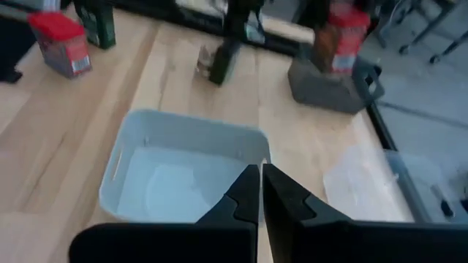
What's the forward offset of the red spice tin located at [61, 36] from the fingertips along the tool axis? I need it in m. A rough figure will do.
0.26 meters
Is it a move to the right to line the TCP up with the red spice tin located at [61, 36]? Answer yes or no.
No
